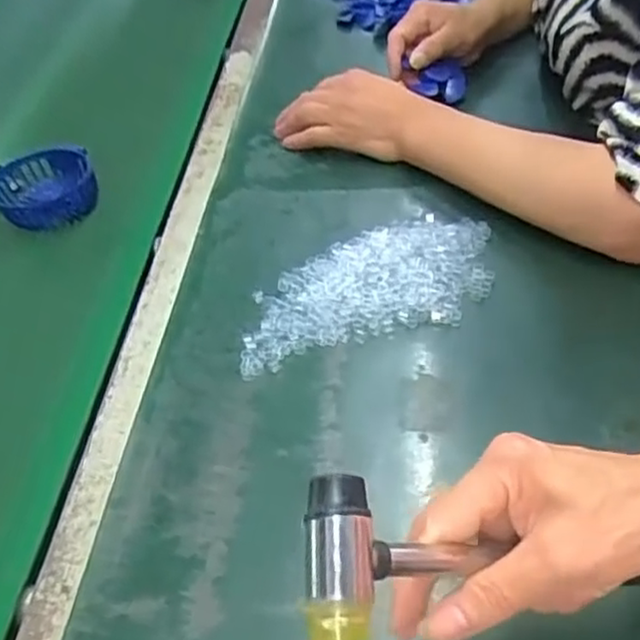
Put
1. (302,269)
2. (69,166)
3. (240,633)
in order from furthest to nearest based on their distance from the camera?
(69,166)
(302,269)
(240,633)

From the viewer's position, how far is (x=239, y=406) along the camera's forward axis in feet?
1.540

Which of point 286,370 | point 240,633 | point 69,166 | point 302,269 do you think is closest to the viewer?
point 240,633

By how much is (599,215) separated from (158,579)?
400 mm

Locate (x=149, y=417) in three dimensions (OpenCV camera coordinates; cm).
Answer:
(-11.4, 6.7, 47.9)

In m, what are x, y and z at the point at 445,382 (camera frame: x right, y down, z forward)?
(0.087, 0.043, 0.467)

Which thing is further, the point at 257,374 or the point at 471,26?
the point at 471,26

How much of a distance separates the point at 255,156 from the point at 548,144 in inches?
10.97

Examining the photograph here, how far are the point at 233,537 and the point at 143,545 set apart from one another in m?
0.053

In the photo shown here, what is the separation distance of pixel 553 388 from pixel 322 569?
28.0cm

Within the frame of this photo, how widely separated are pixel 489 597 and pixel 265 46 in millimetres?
761

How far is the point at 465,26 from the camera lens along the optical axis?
2.322 feet

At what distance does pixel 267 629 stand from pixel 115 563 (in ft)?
0.337

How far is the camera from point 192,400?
47.9 cm

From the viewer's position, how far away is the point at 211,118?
29.05 inches

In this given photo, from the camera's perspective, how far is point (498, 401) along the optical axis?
45.3cm

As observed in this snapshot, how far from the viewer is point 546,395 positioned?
45.3 centimetres

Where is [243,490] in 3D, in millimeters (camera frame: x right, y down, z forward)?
(-46, 105, 422)

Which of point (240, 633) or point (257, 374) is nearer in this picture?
point (240, 633)

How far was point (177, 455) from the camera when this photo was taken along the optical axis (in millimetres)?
449

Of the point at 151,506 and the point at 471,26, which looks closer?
the point at 151,506

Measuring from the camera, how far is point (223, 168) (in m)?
0.674

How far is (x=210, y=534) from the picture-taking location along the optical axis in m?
0.406
